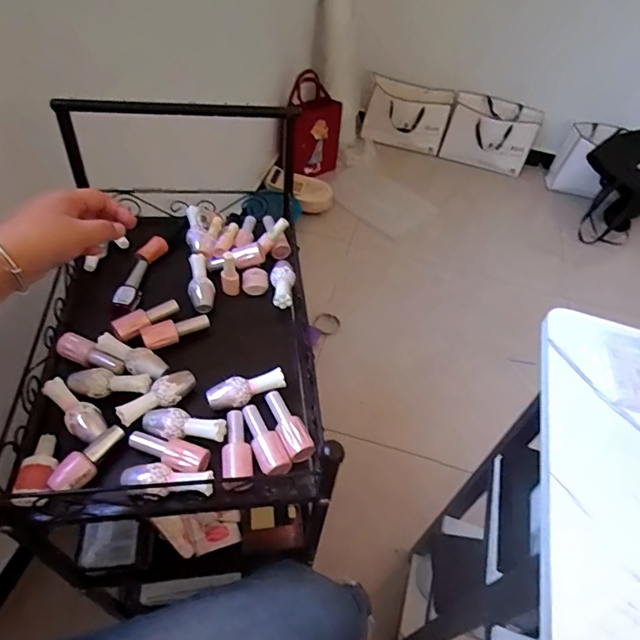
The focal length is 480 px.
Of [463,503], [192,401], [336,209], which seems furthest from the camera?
[336,209]

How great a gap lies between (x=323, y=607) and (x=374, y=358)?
839 millimetres

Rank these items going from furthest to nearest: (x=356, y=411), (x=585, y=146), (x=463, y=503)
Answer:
1. (x=585, y=146)
2. (x=356, y=411)
3. (x=463, y=503)

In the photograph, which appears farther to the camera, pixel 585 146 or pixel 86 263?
pixel 585 146

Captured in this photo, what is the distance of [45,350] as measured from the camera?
584mm

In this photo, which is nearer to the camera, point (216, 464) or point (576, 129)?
point (216, 464)

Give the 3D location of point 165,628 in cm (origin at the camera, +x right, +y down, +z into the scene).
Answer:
(-16.8, 33.4, 51.5)

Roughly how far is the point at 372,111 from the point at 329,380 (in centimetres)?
127.2

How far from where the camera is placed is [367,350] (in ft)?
4.50

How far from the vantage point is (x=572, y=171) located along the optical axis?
204.7cm

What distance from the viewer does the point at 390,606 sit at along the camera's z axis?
1038mm

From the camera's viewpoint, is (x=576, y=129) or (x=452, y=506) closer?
(x=452, y=506)

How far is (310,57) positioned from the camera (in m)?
1.81

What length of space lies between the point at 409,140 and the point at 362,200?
1.401ft

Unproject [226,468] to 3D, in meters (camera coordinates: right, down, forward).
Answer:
(-0.095, 0.150, 0.481)

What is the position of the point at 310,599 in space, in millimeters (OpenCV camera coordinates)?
(-12, 338, 576)

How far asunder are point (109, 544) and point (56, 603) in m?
0.41

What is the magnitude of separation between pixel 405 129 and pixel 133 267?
5.683 feet

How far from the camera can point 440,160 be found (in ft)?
7.16

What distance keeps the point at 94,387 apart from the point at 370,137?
1899 mm

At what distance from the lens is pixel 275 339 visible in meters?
0.69

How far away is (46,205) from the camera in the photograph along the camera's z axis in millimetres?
440

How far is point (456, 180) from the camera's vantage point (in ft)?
7.03
